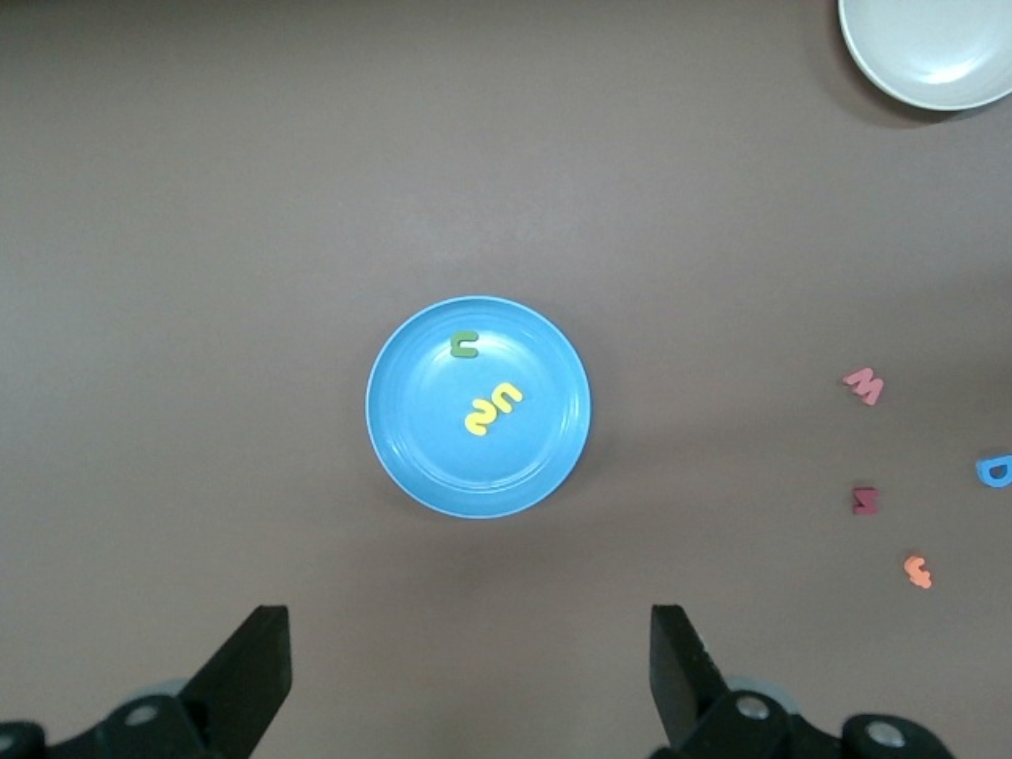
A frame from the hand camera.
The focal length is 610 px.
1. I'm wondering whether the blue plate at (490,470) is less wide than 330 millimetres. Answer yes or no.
yes
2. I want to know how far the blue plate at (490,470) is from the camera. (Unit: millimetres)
560
